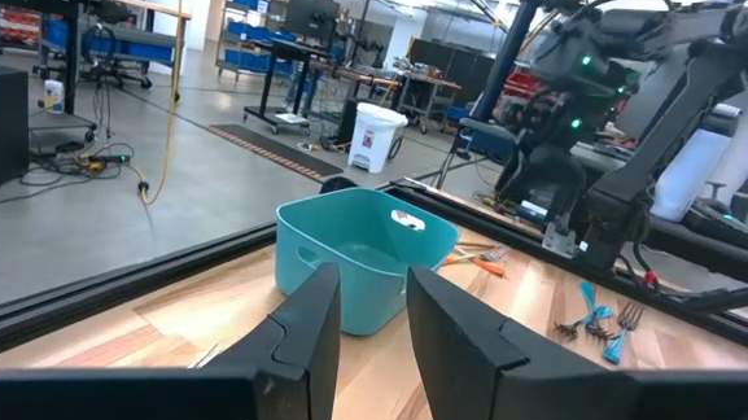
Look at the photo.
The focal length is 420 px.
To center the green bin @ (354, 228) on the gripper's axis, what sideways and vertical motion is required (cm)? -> Move the gripper 1.2 centimeters right and 15.7 centimeters down.
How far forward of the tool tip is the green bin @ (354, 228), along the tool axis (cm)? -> Looks like 41.4 centimeters.
